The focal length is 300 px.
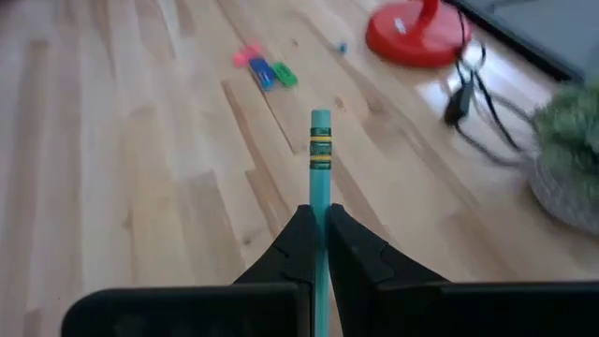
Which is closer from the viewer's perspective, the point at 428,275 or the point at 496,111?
the point at 428,275

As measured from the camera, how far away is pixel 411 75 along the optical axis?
41.0 centimetres

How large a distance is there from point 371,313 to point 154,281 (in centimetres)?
25.2

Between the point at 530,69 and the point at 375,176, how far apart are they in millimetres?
287

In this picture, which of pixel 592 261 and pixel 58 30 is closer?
pixel 592 261

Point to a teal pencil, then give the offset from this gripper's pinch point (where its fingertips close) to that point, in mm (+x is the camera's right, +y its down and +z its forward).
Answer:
(320, 154), offset (-3, -22, -6)

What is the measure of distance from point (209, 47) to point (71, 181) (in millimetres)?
261

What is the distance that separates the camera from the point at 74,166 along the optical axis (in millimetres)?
334

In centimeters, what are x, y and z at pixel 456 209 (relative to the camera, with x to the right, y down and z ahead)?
(15.4, 4.2, 29.3)

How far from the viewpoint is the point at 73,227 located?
291 mm

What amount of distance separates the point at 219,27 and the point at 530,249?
0.498 metres

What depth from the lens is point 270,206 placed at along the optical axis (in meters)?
0.300

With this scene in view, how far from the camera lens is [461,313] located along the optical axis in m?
0.036

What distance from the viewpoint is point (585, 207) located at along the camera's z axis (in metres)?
0.246

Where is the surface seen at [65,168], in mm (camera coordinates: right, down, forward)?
(-256, 4, 333)

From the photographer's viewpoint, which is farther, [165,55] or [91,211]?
[165,55]

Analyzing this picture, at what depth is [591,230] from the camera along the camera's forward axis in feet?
0.850

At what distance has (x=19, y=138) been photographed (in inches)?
14.17
